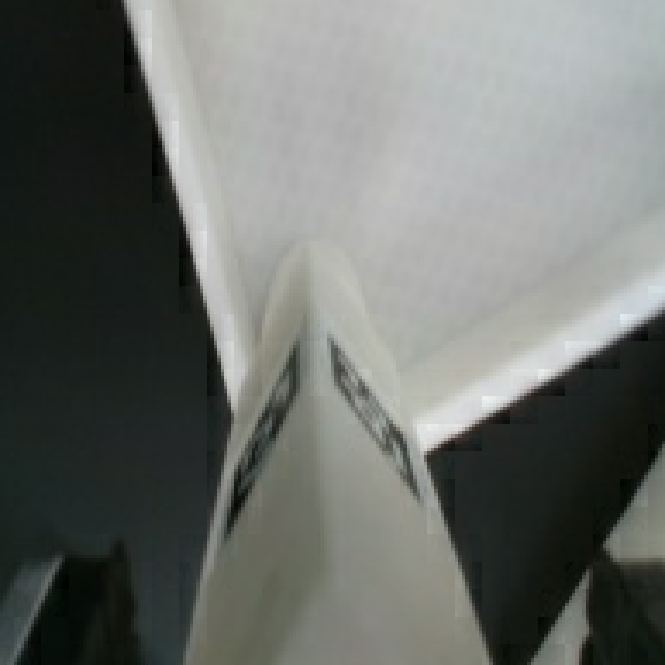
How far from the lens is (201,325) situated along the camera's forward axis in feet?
0.601

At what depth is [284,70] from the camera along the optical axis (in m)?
0.170

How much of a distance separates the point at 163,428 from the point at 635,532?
164 millimetres

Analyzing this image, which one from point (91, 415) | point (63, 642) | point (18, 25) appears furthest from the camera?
point (91, 415)

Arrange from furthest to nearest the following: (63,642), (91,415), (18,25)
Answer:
(91,415) > (18,25) > (63,642)

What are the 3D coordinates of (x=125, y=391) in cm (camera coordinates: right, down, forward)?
(-7.1, 1.1, 18.6)

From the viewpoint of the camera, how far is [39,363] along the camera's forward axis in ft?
0.600

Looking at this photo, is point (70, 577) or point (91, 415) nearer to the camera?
point (70, 577)

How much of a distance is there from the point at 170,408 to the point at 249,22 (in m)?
0.078

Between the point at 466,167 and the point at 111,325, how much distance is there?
121mm

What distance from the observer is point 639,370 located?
0.192 meters

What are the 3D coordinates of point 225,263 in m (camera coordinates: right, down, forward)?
(-0.032, -0.012, 0.163)

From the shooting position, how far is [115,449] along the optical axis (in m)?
0.189

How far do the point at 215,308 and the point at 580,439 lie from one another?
130 millimetres

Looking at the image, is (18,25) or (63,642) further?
(18,25)

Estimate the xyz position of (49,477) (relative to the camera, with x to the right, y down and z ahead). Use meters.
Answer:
(-0.099, 0.028, 0.190)

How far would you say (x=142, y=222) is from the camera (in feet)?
0.579

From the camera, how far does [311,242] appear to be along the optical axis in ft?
0.587

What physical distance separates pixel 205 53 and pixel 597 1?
123mm

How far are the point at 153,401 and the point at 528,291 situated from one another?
0.130m

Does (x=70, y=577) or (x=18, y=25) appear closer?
(x=70, y=577)

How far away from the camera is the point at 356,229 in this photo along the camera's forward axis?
17.9cm

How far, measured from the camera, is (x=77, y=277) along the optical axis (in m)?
0.179
